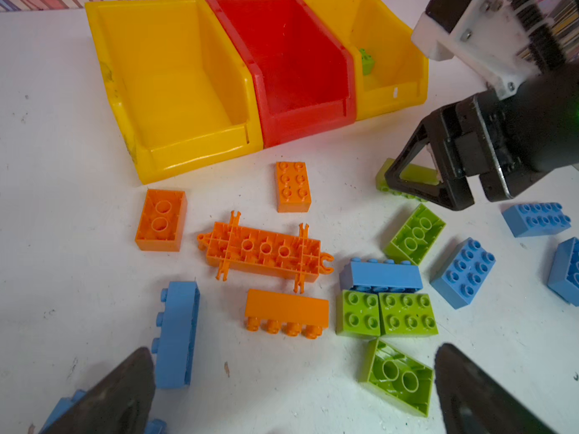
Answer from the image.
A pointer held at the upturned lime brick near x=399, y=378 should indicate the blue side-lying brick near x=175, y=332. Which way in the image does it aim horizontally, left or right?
Left.
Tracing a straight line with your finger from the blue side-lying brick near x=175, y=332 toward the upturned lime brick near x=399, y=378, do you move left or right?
Right.
